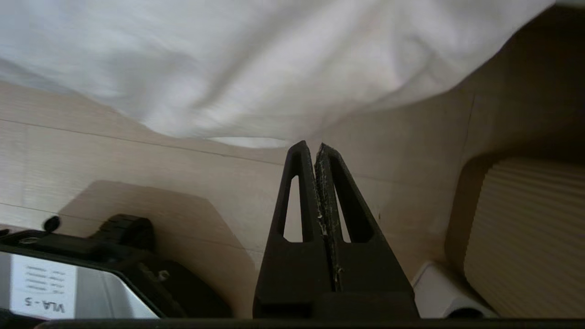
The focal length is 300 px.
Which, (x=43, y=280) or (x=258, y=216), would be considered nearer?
(x=43, y=280)

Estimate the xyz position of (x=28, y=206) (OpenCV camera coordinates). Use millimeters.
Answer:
(-653, 102, 727)

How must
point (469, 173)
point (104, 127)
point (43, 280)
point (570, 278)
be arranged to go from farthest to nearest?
point (104, 127) > point (469, 173) > point (43, 280) > point (570, 278)

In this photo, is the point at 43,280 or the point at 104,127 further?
the point at 104,127

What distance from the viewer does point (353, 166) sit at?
2.087 ft

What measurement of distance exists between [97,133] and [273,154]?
40.5cm

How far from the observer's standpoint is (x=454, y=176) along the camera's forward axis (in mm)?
627

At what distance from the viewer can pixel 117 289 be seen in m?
0.43

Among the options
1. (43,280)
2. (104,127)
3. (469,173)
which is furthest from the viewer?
(104,127)

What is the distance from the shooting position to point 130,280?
1.424 feet

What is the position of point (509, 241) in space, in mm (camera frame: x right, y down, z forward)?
(321, 114, 437)

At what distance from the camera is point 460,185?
0.62 metres

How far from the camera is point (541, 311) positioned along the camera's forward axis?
1.205 feet

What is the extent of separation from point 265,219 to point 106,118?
42.1cm

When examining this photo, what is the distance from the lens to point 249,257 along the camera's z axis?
0.69 m

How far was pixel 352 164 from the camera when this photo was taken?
634 millimetres

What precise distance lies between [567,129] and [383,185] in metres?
0.38

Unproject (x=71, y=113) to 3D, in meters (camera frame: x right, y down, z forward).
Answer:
(-0.500, -0.117, 0.665)

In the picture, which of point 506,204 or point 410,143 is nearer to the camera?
point 506,204

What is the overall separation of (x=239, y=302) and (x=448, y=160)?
1.896 feet

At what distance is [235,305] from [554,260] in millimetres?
629

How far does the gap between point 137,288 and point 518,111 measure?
2.488 ft

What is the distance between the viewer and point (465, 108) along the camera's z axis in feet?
1.95
